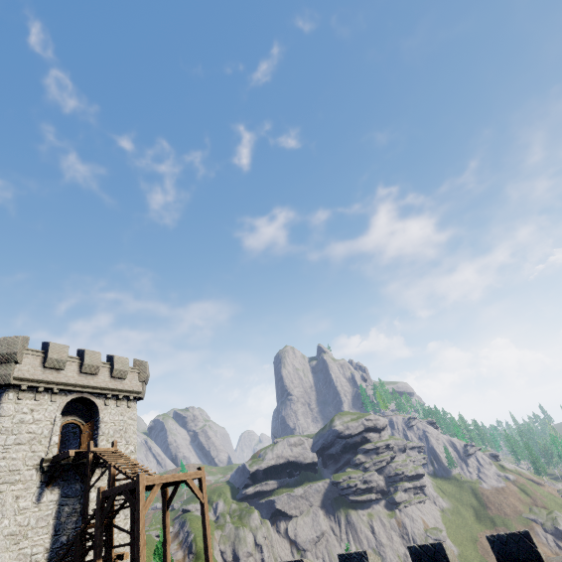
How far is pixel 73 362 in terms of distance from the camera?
23086 millimetres

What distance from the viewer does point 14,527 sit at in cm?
1623

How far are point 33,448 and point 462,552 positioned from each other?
9461 cm

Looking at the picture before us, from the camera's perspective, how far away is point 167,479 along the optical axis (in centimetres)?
1465

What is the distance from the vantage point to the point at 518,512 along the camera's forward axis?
261 feet

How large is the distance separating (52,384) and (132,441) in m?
7.73

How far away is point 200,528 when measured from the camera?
225ft

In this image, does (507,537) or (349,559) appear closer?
(507,537)

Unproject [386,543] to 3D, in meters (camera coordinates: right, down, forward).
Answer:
(24.70, 62.84, 73.10)

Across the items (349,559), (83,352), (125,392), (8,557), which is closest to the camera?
(349,559)

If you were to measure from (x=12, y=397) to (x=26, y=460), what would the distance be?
398 centimetres

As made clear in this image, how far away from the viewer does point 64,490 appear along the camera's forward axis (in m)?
19.1

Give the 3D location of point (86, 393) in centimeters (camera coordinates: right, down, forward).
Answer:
(-1494, 885, 2317)

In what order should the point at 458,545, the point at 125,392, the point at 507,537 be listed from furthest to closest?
the point at 458,545
the point at 125,392
the point at 507,537

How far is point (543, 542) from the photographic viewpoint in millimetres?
72474

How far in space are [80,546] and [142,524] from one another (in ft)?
17.5

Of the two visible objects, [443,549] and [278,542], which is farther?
[278,542]

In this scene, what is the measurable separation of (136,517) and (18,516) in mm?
10028

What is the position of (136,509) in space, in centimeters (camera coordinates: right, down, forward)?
(-634, 1010, 1302)

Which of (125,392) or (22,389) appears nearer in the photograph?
(22,389)

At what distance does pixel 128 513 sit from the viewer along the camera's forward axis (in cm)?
2156

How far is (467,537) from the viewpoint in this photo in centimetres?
7625

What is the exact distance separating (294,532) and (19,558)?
3083 inches
